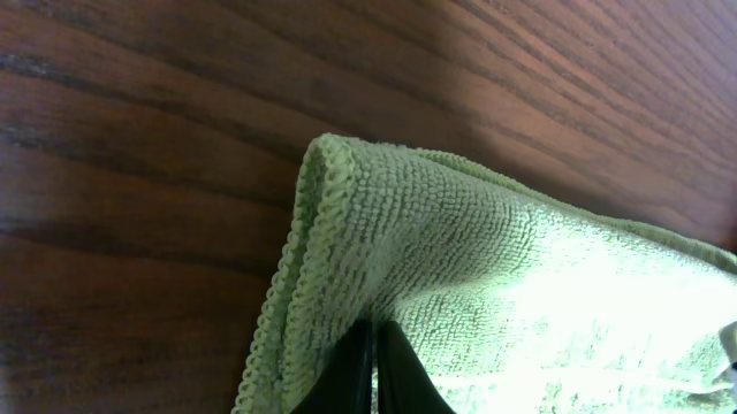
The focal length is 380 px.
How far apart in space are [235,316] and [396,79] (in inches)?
2.61

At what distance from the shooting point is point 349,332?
0.280ft

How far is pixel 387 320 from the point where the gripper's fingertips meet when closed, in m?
0.008

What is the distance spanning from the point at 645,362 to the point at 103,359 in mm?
220

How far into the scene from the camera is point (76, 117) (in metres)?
0.06

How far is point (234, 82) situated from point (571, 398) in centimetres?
17.2

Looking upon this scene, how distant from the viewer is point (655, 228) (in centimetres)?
17.3

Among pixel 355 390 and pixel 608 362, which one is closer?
pixel 355 390

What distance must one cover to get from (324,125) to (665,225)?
0.20 metres

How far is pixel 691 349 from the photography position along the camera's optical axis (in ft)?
0.67

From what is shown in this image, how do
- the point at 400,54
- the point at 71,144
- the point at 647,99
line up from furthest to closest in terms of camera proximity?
1. the point at 647,99
2. the point at 400,54
3. the point at 71,144

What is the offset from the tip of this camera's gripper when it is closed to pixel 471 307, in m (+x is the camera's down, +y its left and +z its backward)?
(-0.005, -0.030, -0.013)

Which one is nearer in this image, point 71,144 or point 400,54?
point 71,144

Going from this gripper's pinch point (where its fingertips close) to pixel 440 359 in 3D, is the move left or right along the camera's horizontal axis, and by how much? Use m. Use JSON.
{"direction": "right", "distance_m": 0.021}

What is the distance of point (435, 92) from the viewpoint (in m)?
0.10

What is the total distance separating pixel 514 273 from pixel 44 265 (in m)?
0.11

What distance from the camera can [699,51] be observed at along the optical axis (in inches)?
6.87

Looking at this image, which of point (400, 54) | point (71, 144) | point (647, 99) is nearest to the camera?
point (71, 144)

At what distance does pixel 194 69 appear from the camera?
0.07 meters

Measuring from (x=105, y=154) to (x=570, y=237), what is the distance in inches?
4.57

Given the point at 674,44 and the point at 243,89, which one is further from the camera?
the point at 674,44

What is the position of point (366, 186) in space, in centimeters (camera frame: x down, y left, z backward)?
(-0.4, 0.1, -7.3)

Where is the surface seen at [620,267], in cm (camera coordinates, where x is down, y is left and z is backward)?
(2.1, -8.8, -13.2)

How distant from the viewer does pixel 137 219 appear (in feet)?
0.22

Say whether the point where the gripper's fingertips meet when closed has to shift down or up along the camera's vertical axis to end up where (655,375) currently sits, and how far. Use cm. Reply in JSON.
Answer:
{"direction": "down", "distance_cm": 5.2}

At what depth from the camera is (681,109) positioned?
0.18m

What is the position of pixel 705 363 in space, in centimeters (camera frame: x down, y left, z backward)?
(9.3, -19.7, -21.9)
